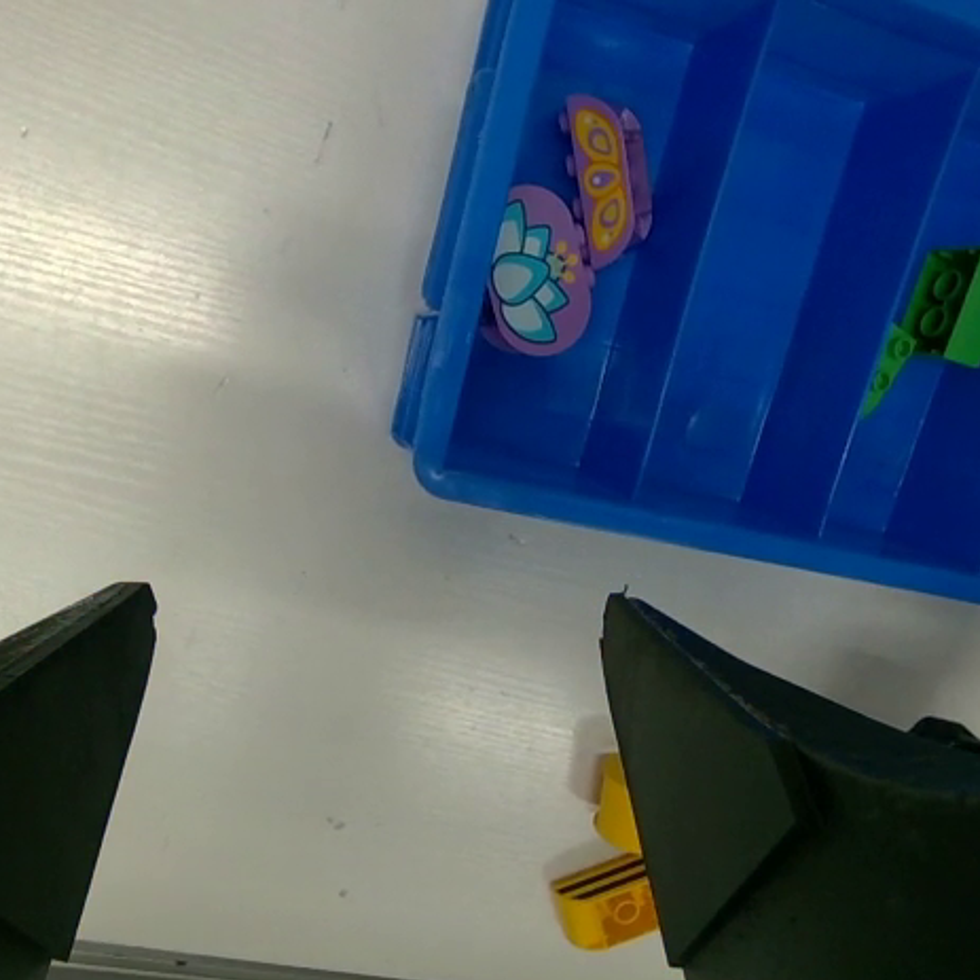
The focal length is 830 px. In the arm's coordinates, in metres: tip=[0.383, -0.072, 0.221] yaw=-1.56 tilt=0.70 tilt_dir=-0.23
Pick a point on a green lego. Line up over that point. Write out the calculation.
Green lego: at (953, 316)
Going straight down, the gripper lands at: (300, 453)
Offset right in the picture ≈ 0.275 m
Offset up in the picture ≈ 0.059 m
Picture right, in the arm's axes = (cos(yaw), sin(yaw)) = (cos(-1.56), sin(-1.56)) = (0.011, -1.000)
Picture up, in the arm's axes = (-sin(yaw), cos(yaw)) = (1.000, 0.011)
Move = offset right × picture right + offset up × picture up = 0.275 × (0.011, -1.000) + 0.059 × (1.000, 0.011) = (0.062, -0.274) m
New position = tip + move = (0.383, -0.072) + (0.062, -0.274) = (0.445, -0.346) m
Distance to move = √(0.062² + (-0.274)²) = 0.281 m
Lined up already (within 0.02 m)? 0.281 ≥ 0.02, so no
